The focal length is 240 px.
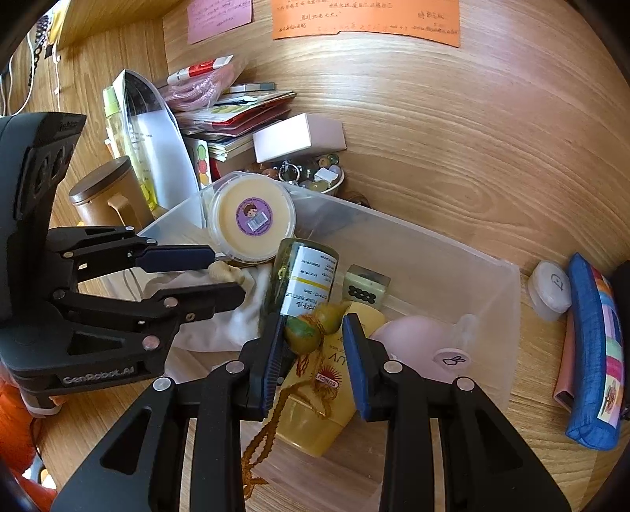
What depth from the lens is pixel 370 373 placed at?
2.92 inches

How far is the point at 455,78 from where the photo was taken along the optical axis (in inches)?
5.48

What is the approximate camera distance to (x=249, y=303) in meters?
0.148

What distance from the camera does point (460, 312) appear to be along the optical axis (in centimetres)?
16.1

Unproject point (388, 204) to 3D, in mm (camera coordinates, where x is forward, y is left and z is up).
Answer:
(265, -89, 67)

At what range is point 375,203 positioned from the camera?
0.901 ft

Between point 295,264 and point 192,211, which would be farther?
point 192,211

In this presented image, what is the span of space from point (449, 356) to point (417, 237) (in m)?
0.079

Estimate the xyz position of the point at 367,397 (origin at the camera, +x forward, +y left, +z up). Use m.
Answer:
(0.067, -0.018, -0.042)

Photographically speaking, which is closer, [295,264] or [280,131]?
[295,264]

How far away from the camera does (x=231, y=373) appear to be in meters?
0.072

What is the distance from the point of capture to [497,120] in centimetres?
14.1

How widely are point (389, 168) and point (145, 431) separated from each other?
0.279 metres

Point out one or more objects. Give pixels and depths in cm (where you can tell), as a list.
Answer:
- white round case (551,288)
- yellow sunscreen tube (315,398): 11.8 cm
- white box (295,138): 20.0 cm
- small green gourd charm (311,327): 11.2 cm
- brown mug (106,197): 17.4 cm
- blue pencil pouch (595,355)

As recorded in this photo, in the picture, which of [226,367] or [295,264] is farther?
[295,264]

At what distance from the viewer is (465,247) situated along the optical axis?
5.18 inches

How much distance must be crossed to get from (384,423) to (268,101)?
294mm

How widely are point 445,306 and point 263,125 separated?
0.249 m
